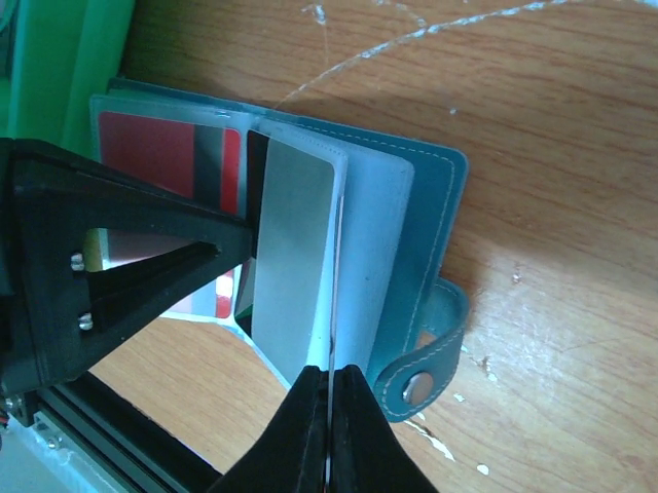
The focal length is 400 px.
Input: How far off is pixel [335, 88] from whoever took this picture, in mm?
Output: 134 mm
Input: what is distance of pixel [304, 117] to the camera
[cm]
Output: 14.3 cm
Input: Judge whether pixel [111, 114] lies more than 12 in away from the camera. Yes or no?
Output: no
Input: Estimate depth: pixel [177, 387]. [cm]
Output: 23.2 cm
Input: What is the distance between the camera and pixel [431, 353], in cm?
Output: 11.6 cm
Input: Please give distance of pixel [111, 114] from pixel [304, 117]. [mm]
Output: 75 mm
